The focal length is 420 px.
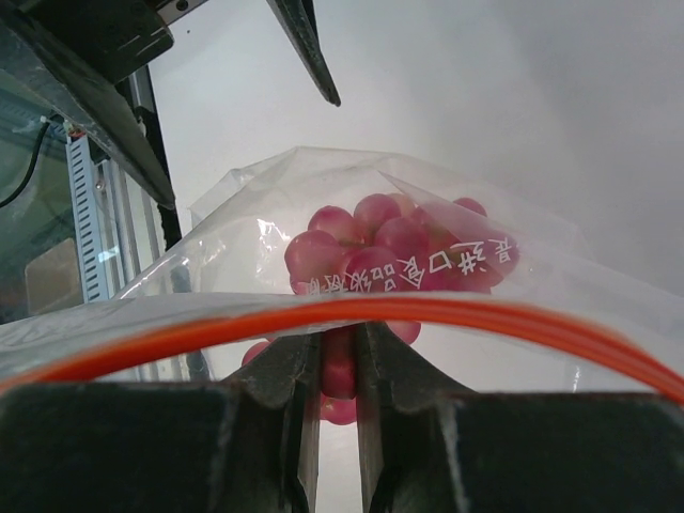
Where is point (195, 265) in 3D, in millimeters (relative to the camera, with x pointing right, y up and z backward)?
(-62, -4, -171)

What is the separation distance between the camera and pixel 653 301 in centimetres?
26.1

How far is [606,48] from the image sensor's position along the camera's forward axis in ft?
0.967

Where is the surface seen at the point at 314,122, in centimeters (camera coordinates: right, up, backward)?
(-2.8, 12.3, -38.3)

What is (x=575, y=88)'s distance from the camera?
0.299 meters

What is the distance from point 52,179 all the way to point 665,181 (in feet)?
2.159

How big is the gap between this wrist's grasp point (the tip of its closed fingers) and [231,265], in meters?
0.049

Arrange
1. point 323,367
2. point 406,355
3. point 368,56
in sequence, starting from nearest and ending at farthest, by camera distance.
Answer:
1. point 406,355
2. point 323,367
3. point 368,56

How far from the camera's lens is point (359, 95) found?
1.210ft

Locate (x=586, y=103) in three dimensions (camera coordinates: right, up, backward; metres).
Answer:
(0.171, 0.109, -0.294)

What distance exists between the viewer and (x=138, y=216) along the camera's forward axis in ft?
1.503

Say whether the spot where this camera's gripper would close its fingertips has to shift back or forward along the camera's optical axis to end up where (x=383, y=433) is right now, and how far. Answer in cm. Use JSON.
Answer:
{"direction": "back", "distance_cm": 9.6}

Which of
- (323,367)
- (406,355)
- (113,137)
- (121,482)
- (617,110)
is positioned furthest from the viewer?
(617,110)

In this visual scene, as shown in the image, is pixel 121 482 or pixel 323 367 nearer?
pixel 121 482

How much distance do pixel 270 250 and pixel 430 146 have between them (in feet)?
0.711

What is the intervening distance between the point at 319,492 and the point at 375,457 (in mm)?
306

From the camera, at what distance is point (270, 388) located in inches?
2.81

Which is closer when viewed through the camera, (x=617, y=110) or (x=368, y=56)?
(x=617, y=110)

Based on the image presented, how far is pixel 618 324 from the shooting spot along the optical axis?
0.262 meters

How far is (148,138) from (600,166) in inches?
17.75

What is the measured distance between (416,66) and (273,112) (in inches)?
5.61

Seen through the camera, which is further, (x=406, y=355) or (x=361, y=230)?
(x=361, y=230)

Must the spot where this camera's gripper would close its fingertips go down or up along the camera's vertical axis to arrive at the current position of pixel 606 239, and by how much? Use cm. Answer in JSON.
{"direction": "up", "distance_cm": 2.8}

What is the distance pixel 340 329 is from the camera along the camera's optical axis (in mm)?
120

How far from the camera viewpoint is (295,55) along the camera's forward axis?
15.93 inches

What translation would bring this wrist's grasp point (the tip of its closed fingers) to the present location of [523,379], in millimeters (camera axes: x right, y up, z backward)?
(123, -67, -134)

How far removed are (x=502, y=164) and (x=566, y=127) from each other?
1.94 inches
